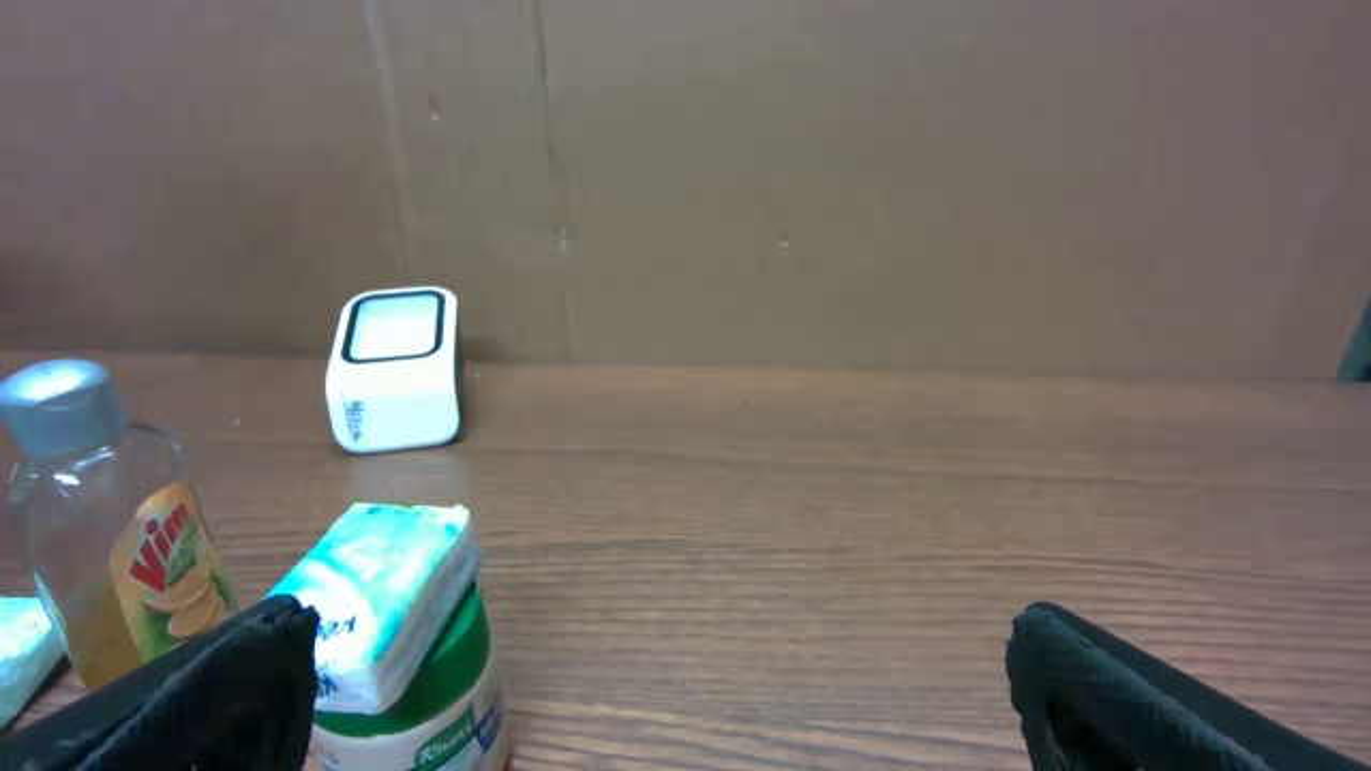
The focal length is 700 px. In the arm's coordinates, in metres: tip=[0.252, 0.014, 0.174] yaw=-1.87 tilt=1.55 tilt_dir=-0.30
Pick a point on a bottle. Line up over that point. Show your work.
Bottle: at (125, 566)
Going straight down, the gripper lands: below the picture
Error right in the picture ≈ -0.208 m
Error up in the picture ≈ 0.128 m
Picture right, in the arm's axes = (cos(yaw), sin(yaw)) = (cos(-1.87), sin(-1.87)) = (-0.295, -0.956)
Picture up, in the arm's axes = (-sin(yaw), cos(yaw)) = (0.956, -0.295)
Move = error right * picture right + error up * picture up = -0.208 * (-0.295, -0.956) + 0.128 * (0.956, -0.295) = (0.184, 0.161) m
New position = tip + move = (0.252, 0.014) + (0.184, 0.161) = (0.436, 0.175) m
Length of the move = sqrt(0.184^2 + 0.161^2) = 0.244 m
Lined up before the move (within 0.02 m)? 0.244 >= 0.02, so no
